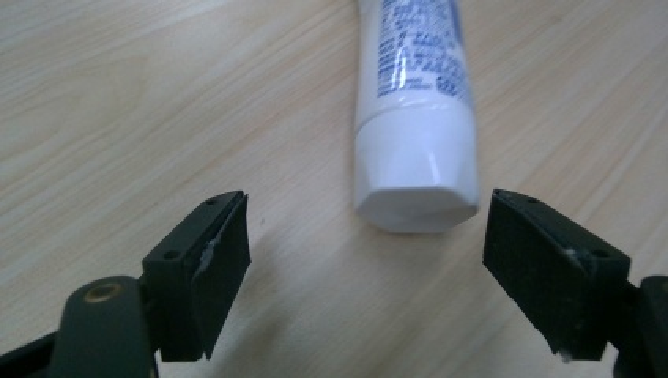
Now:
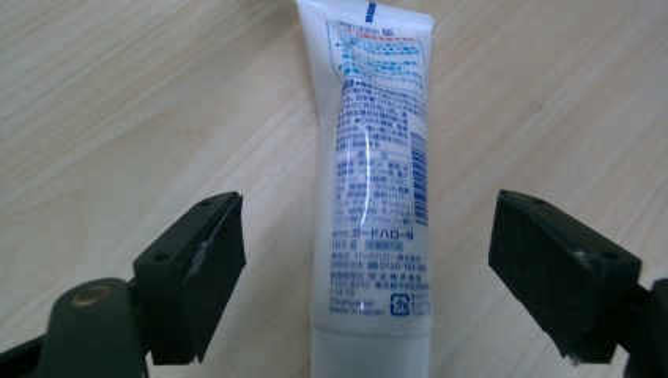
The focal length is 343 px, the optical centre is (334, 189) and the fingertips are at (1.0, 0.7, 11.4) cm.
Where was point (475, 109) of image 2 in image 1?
[498, 18]
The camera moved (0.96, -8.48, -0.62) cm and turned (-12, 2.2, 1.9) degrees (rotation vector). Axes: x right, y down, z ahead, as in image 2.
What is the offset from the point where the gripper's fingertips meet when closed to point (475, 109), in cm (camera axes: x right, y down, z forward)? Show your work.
In image 1: (498, 18)
Lens distortion: small
Without the rotation = (498, 18) rotated by (12, -2.2, -1.9) degrees = (496, -85)
Disparity in y = -85 − 109 = -194 px
Pixels from centre = -85 − 189 = -274 px
Depth = (focal length × move down − pixels from centre × move ahead) / disparity = (343 × (-8.48) − (-274) × (-0.62)) / (-194) = (-2908.64 − 169.88) / (-194) = -3078.52 / (-194) = 15.9 cm
Right of the camera = (x − centre x) × depth / focal length = (475 − 334) × 15.9 / 343 = 6.5 cm
Down from the camera = (y − centre y) × depth / focal length = (109 − 189) × 15.9 / 343 = -3.7 cm
From the fingertips = (right, down, depth) − fingertips = (6.5, -3.7, 15.9) − (1.0, 0.7, 11.4) = (5.5, -4.4, 4.5) cm
Would closing now pinch that exact spot? no
